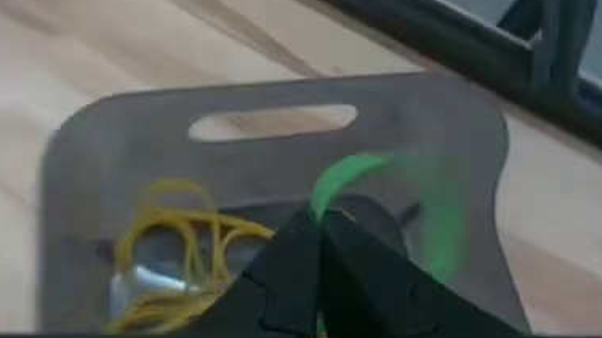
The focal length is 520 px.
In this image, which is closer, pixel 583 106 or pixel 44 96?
pixel 44 96

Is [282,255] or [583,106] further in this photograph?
[583,106]

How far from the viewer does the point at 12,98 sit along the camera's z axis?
8.93 inches

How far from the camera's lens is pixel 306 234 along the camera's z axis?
3.66 inches

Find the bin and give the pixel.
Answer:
[282,191]

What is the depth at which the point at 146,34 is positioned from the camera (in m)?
0.254

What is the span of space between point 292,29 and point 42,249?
0.161 m

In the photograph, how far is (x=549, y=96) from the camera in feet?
0.863

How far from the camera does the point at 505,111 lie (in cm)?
27.4

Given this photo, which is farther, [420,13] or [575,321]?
[420,13]

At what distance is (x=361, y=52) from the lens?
27.4 centimetres

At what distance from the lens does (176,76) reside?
0.813 feet

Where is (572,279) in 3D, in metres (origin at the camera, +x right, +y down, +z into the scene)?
(0.120, 0.049, 0.242)

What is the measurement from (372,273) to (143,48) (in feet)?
0.682

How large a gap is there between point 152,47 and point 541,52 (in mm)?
193

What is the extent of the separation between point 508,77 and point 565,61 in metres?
0.027

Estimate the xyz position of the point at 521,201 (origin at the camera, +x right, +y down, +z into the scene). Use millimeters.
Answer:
(103, 15, 254)

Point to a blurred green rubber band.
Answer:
[394, 188]

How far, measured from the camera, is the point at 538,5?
0.287 m
